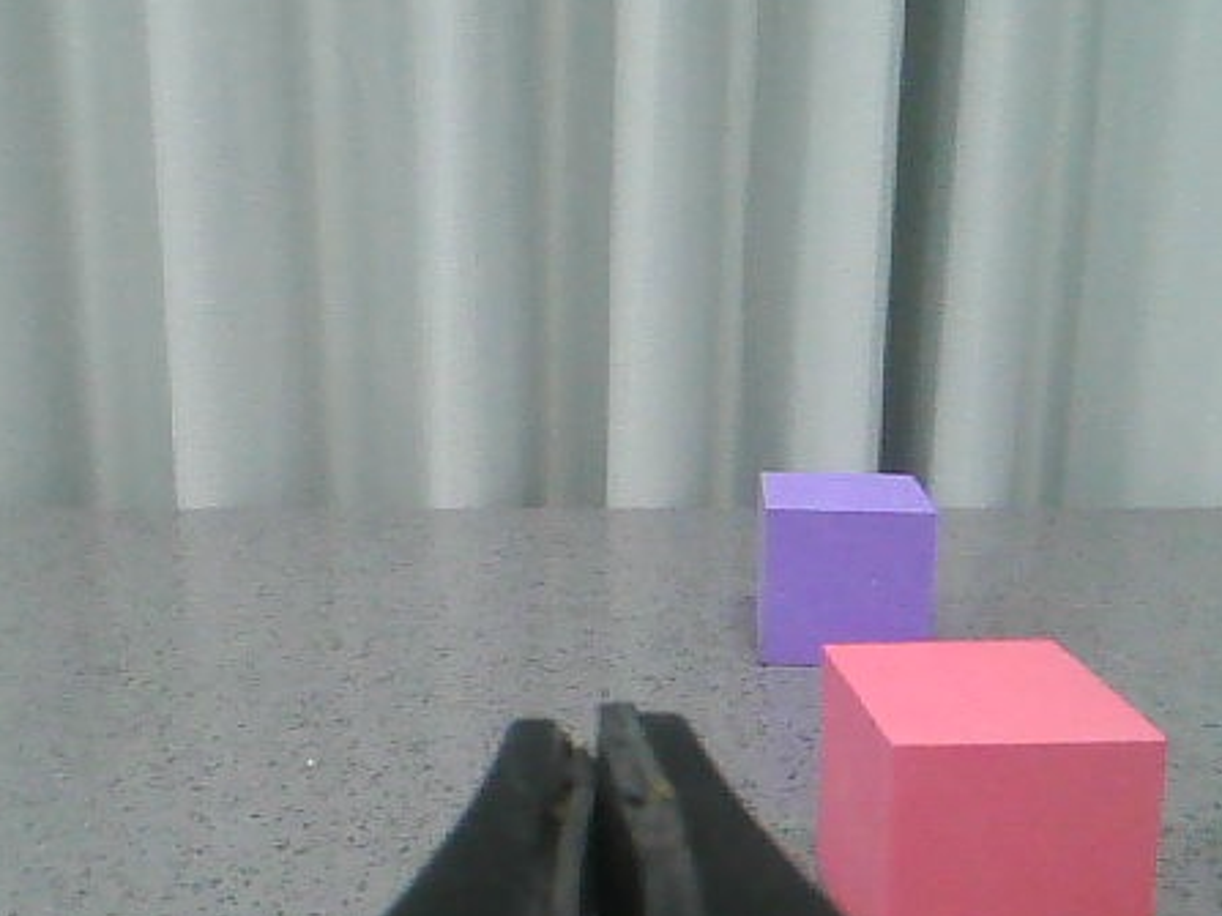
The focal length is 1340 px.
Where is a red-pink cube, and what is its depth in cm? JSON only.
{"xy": [990, 810], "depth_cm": 28.8}
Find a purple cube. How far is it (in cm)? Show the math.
Pixel: (846, 564)
Edge pixels: (761, 570), (936, 570)
Size in the image = 936 − 761 = 175 px
Physical size ≈ 6.2 cm
Depth = focal length × physical size ÷ size in the image = 1340 × 6.2 ÷ 175 = 47.5 cm
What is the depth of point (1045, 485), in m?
0.75
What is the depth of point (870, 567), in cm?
48.0
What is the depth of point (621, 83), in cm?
67.4
